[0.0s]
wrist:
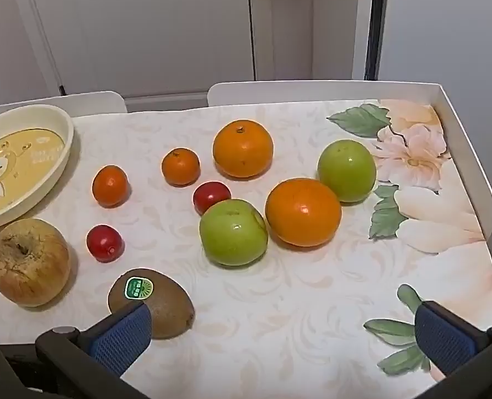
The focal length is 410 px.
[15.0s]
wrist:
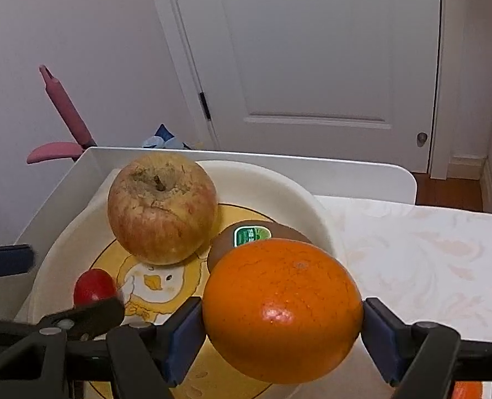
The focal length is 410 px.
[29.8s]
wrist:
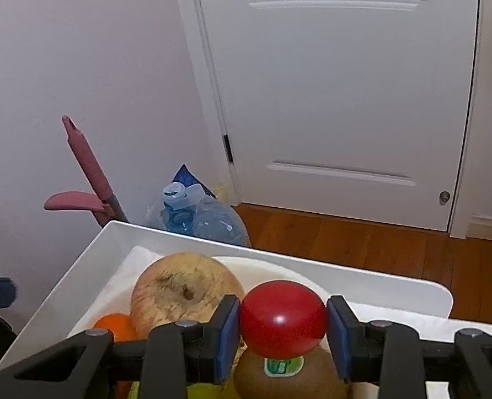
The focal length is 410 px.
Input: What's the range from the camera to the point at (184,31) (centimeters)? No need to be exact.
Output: 116 cm
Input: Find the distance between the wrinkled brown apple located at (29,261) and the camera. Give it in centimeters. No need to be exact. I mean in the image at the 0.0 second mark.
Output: 29 cm
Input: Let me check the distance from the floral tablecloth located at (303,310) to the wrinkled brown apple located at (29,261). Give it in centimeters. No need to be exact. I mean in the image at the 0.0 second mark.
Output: 22 cm
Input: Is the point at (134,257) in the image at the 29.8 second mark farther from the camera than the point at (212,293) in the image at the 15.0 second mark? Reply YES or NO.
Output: YES
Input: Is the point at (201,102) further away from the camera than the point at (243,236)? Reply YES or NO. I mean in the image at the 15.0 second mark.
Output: YES
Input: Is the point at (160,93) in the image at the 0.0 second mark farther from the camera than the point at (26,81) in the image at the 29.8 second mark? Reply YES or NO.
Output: YES
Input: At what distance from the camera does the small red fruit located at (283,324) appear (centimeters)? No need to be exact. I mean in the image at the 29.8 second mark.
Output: 13 cm
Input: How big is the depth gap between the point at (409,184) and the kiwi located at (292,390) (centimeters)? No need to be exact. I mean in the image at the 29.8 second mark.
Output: 102 cm
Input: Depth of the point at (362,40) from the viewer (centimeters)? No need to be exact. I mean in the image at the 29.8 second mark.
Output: 99 cm
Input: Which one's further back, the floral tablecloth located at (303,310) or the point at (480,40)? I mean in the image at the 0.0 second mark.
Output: the point at (480,40)
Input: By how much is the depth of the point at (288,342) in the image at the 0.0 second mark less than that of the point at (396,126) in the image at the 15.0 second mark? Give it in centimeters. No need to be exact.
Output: 94 cm
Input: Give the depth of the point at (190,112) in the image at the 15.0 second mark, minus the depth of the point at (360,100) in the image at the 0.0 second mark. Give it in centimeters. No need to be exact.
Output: 98 cm
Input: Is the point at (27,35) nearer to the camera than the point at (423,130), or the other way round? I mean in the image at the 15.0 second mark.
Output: the point at (27,35)
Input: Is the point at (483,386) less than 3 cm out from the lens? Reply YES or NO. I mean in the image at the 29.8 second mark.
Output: NO
